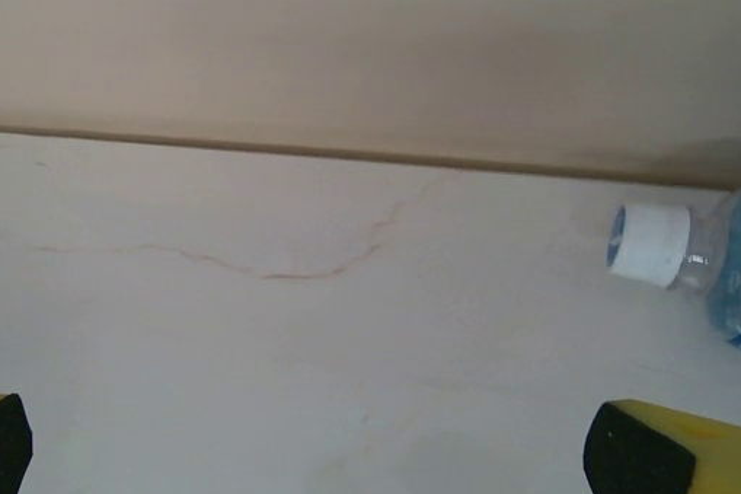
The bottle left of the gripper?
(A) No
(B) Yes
A
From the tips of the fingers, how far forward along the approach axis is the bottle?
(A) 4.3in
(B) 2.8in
A
